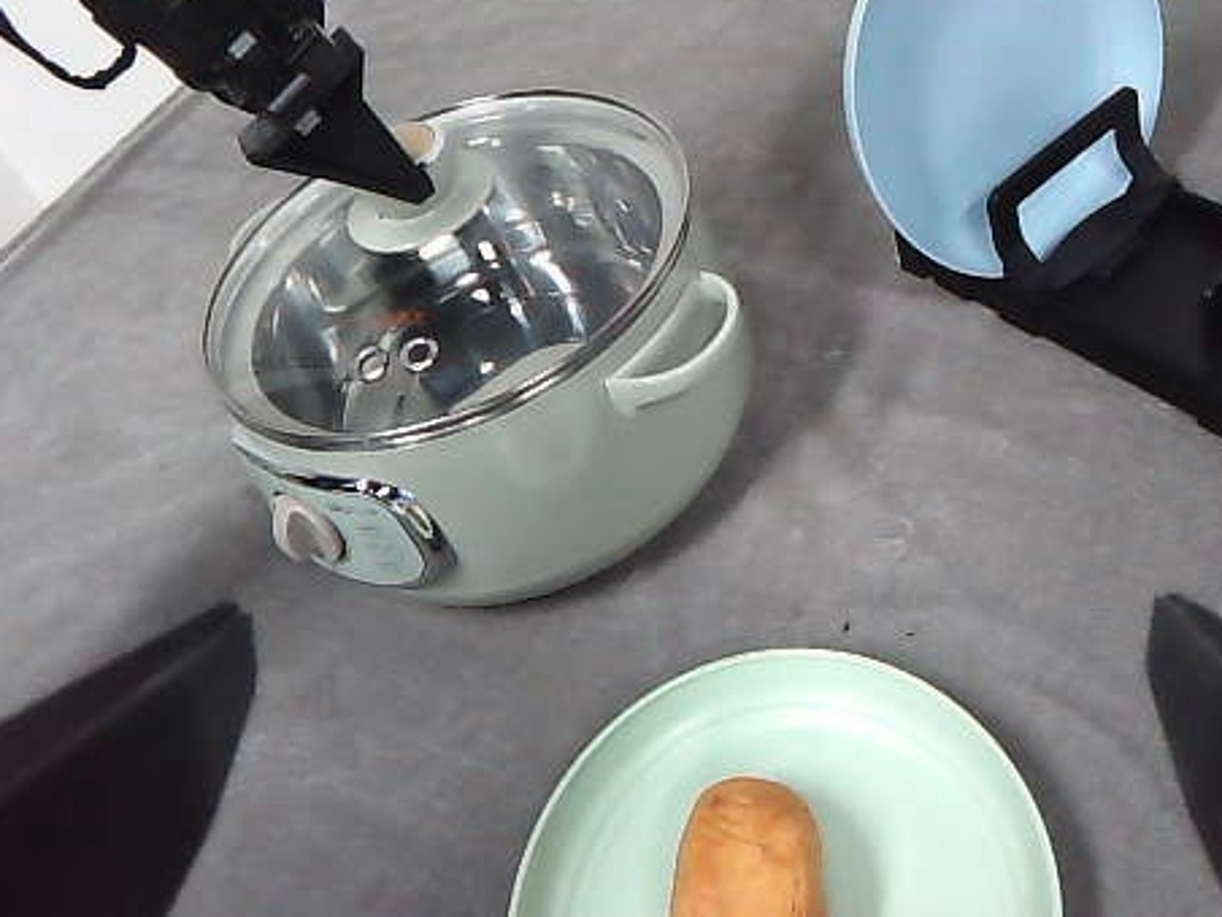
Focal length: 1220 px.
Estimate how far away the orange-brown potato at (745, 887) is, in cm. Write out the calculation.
Actual size ~ 5.1 cm
Edges: (674, 887), (823, 887)
Size in the image = 823 - 674 = 149 px
Distance from the camera = focal length * actual size / size in the image = 1220 * 5.1 / 149 = 41.8 cm
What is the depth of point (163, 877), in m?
0.094
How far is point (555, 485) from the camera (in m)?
0.517
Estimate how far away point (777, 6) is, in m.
0.933
